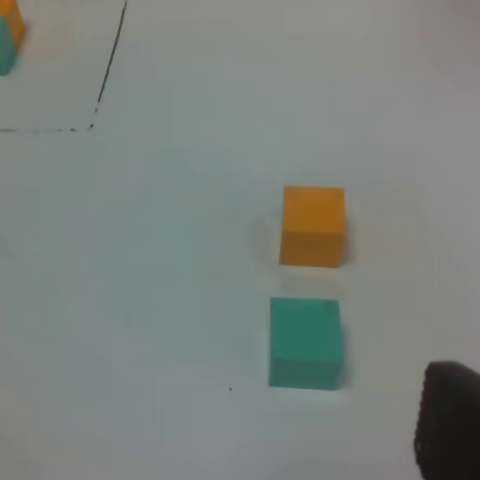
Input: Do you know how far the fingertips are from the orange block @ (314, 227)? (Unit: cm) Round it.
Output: 31 centimetres
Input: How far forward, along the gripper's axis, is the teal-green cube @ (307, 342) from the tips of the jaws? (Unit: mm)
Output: 206 millimetres
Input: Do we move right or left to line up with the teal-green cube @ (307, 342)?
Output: Right
